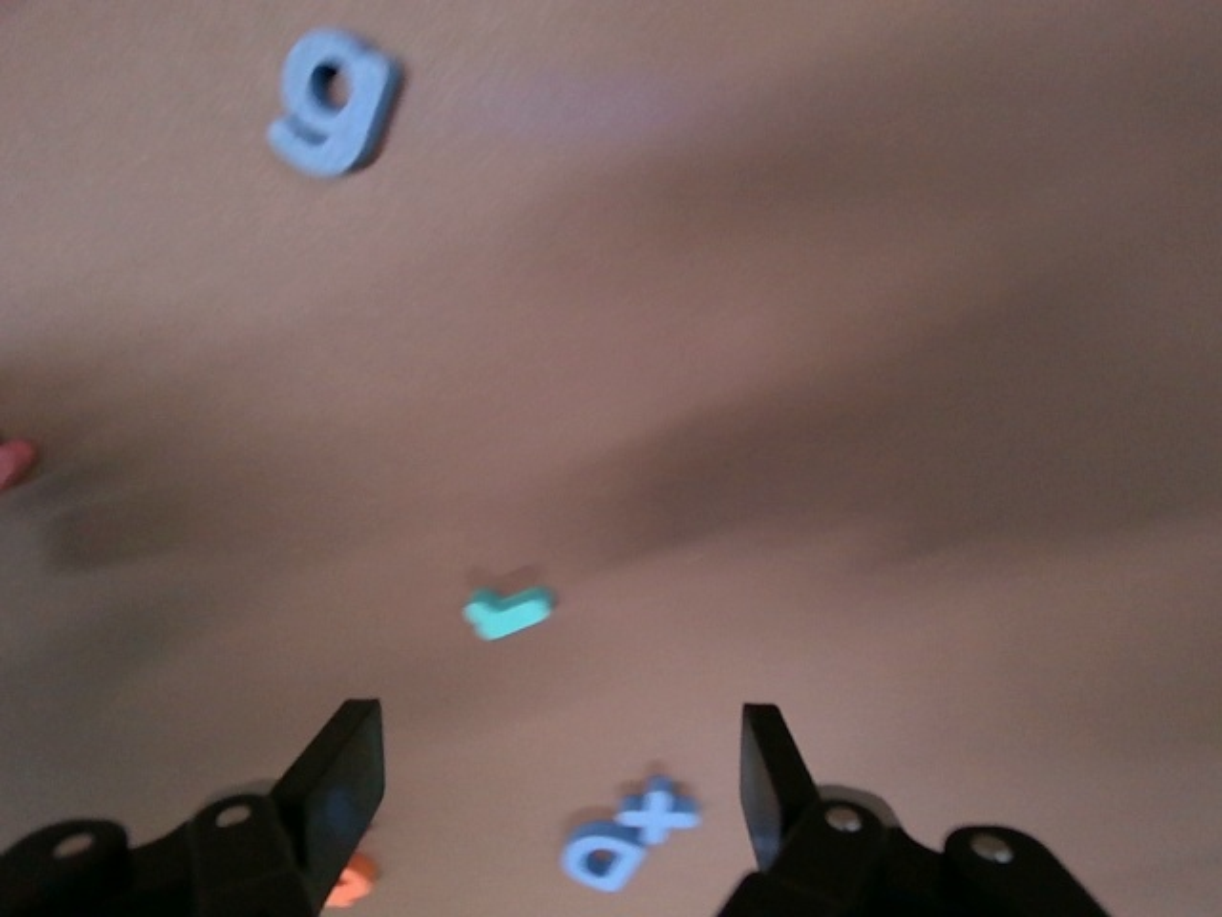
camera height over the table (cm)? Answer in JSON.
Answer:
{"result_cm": 20.4}
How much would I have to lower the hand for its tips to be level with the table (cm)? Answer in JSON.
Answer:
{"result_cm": 8.2}
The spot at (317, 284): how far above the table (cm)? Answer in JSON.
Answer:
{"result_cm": 0.0}
